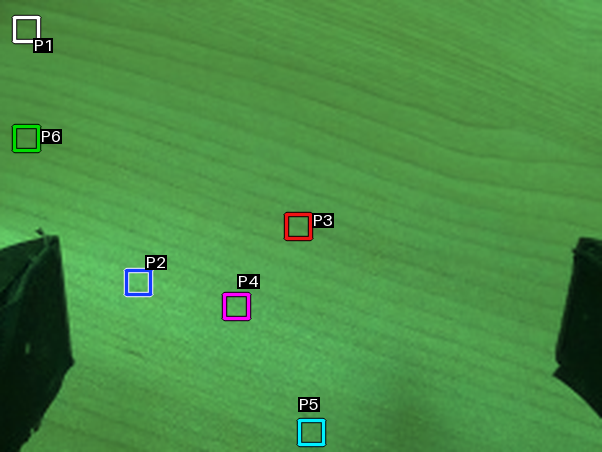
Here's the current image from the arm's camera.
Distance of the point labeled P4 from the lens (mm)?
137
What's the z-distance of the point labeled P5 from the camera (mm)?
127
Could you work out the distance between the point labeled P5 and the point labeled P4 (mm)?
34
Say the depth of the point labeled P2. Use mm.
137
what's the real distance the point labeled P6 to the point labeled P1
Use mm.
39
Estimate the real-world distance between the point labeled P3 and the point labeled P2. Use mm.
43
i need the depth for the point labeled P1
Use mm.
164
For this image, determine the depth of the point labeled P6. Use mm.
149
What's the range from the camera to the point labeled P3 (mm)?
147
